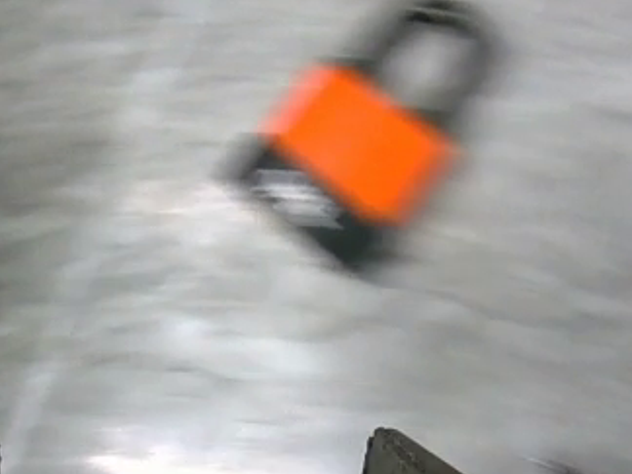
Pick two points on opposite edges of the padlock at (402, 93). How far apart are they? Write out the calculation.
Actual span ≈ 7.6 cm
Edges: (290, 225), (474, 10)
Span in the image = √((474 − 290)² + (225 − 10)²) = 283 px
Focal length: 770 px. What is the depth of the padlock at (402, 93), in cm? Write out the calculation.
Distance = focal length × actual span / span in the image = 770 × 7.6 / 283 = 20.7 cm
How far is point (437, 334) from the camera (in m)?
0.21
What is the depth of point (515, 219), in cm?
20.2
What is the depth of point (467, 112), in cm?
20.6
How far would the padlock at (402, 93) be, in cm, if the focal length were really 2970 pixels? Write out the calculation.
Distance = focal length × actual span / span in the image = 2970 × 7.6 / 283 = 79.8 cm
